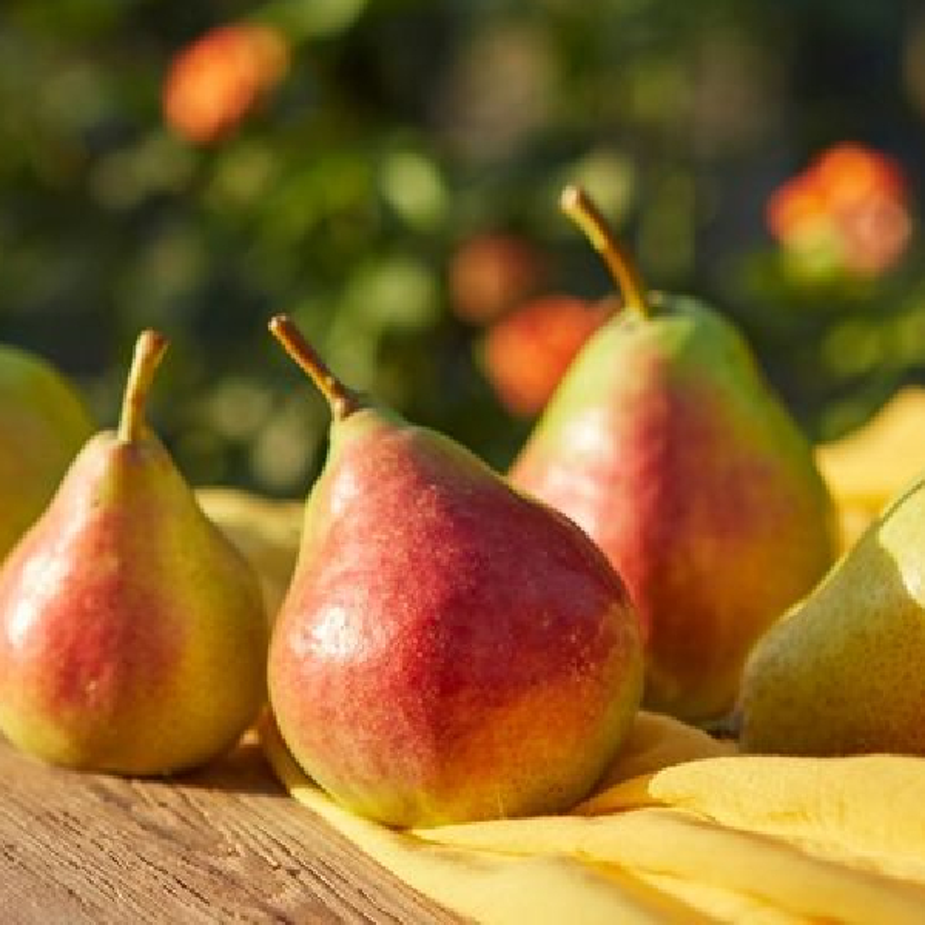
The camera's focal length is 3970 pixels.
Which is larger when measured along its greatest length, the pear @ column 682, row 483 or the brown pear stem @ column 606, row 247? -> the pear
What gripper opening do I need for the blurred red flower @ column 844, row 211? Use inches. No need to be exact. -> 2 inches
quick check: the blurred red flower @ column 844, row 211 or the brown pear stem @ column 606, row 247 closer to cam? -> the brown pear stem
